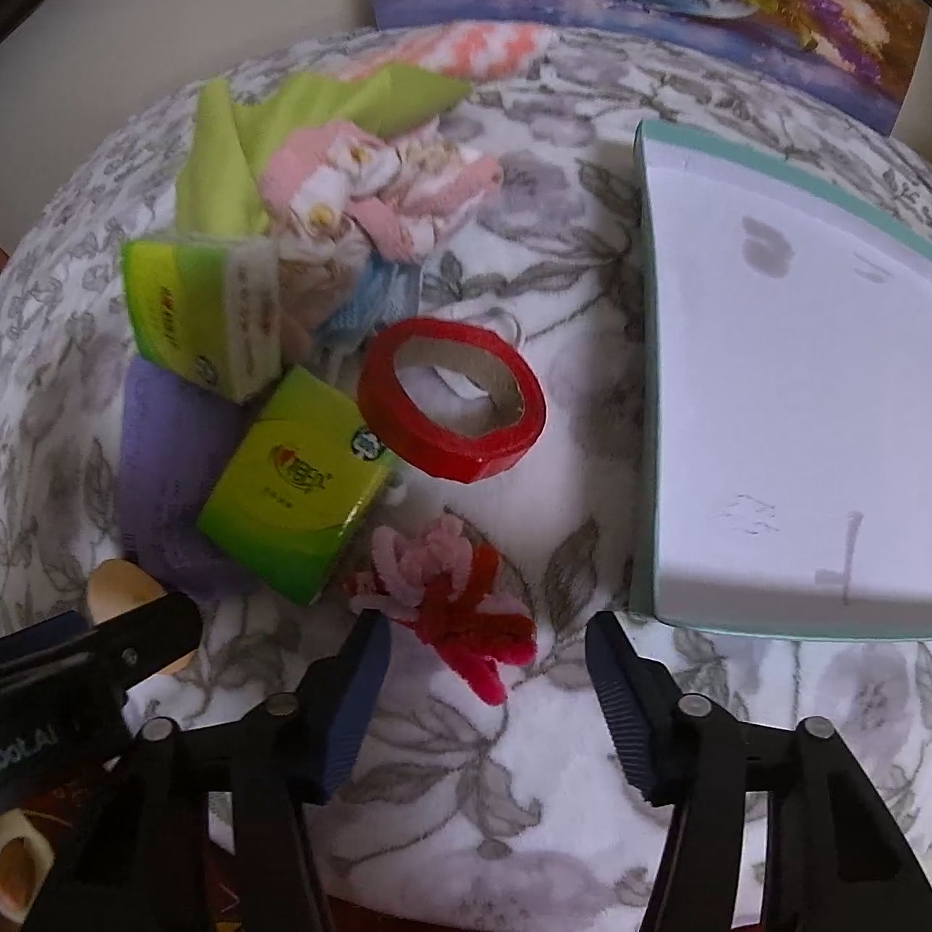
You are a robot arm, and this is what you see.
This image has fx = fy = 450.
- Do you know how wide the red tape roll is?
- ~5.6 cm
